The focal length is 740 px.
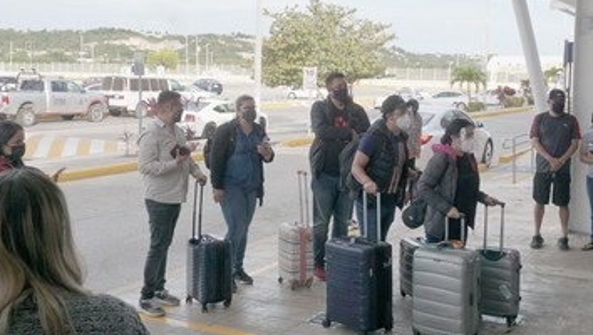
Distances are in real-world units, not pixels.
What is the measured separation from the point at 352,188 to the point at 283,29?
30.7 meters

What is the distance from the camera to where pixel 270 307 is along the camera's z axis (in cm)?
648

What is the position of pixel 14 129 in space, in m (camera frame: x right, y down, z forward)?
(-1.89, -0.26, 5.13)

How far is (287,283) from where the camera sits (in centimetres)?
709

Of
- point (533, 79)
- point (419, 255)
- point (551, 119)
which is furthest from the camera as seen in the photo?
point (533, 79)

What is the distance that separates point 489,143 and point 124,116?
20754 millimetres

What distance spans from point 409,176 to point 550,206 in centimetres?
507

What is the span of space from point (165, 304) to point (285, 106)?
1595 inches

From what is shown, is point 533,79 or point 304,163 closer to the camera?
point 533,79

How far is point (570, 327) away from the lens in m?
5.87

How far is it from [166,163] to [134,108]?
28.3m

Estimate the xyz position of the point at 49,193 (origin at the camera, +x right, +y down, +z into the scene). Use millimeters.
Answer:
(-601, 61, 1868)

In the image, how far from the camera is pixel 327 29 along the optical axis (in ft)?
125

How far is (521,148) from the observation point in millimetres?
23326

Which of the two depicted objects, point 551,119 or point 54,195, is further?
point 551,119

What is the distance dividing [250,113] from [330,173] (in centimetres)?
103

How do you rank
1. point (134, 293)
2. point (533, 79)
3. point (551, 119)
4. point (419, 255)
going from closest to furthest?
point (419, 255)
point (134, 293)
point (551, 119)
point (533, 79)

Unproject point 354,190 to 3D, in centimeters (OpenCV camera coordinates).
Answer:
(52, 20, 666)

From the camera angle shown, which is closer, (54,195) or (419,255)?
(54,195)

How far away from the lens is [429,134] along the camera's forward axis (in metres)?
16.7

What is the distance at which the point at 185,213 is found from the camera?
1126 cm

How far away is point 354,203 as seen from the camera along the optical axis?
7306 mm

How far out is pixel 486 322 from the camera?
5.99 m
